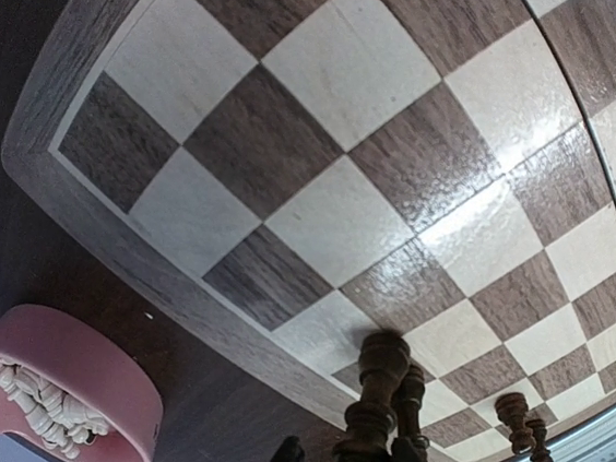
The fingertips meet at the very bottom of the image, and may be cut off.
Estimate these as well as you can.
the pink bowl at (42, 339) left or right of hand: left
